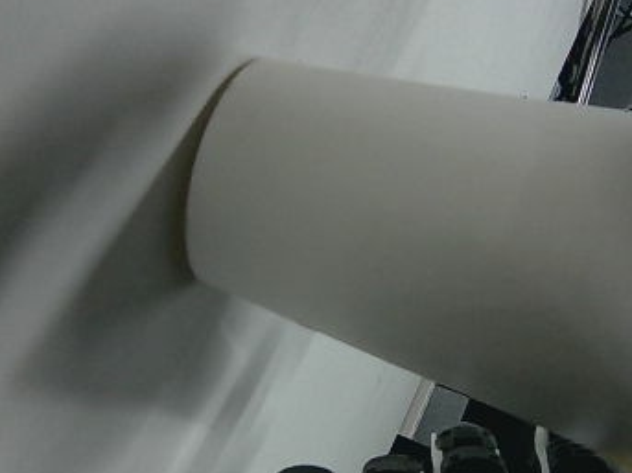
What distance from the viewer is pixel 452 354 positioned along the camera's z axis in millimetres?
154

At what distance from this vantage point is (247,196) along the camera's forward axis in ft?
0.555

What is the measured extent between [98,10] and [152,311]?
0.073 metres

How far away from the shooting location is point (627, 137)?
0.142 meters

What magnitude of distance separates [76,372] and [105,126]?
1.97 inches

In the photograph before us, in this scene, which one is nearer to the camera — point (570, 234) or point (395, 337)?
point (570, 234)

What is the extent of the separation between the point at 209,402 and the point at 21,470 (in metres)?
0.077

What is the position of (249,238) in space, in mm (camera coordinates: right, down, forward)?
(-13, 0, 171)

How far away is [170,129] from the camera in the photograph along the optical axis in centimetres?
17.0

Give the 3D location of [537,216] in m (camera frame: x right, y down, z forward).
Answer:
(0.037, -0.003, 0.140)

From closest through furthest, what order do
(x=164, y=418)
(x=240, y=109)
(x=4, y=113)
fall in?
(x=4, y=113) → (x=240, y=109) → (x=164, y=418)

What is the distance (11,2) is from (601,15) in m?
0.655

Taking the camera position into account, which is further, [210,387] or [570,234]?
[210,387]

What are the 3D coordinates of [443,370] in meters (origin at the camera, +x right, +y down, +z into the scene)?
(0.024, 0.025, 0.160)

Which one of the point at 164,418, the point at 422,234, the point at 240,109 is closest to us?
the point at 422,234

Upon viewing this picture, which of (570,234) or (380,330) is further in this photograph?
(380,330)

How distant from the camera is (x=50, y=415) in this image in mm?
167

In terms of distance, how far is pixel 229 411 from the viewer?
255 mm

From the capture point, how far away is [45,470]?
17.1 cm

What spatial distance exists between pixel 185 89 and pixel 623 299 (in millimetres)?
91

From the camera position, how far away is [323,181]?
161 millimetres

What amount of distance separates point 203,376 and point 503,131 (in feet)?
0.373

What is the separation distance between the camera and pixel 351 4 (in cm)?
23.2
